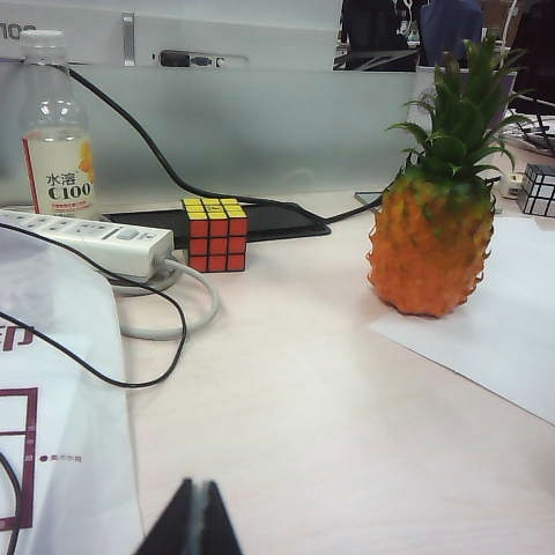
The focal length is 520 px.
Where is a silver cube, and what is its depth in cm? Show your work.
Position in the image: (548, 190)
Edges: (545, 216), (552, 166)
Apparent size = √((552 − 545)² + (216 − 166)²) = 50 px
Physical size ≈ 6.9 cm
Depth = focal length × physical size / apparent size = 520 × 6.9 / 50 = 71.8 cm
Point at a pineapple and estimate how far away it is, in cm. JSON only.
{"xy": [434, 243], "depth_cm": 42.5}
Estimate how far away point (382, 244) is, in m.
0.47
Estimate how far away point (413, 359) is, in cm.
41.2
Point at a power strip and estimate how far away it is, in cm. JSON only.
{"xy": [89, 238], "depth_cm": 46.8}
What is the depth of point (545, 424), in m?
0.35
